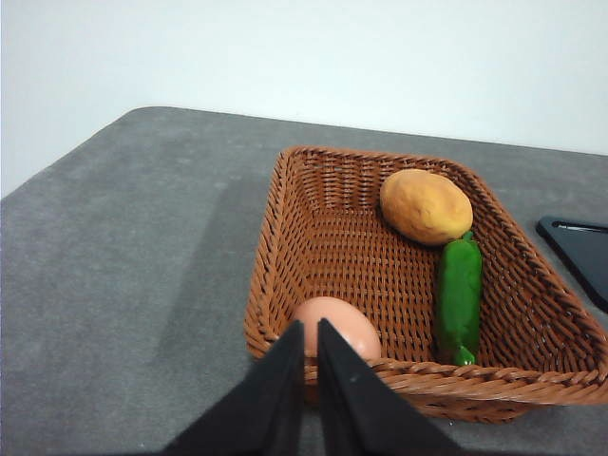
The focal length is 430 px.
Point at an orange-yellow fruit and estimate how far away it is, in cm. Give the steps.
Pixel: (425, 206)
Opposite edges: (382, 185), (469, 228)
Size in pixels = √((469 − 382)² + (228 − 185)²) = 97 px
Actual size ≈ 8.7 cm
Depth = focal length × actual size ÷ size in pixels = 430 × 8.7 ÷ 97 = 38.6 cm
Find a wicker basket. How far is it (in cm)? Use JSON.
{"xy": [328, 244], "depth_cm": 38.6}
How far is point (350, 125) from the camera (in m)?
0.736
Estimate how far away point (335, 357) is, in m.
0.097
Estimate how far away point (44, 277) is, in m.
0.326
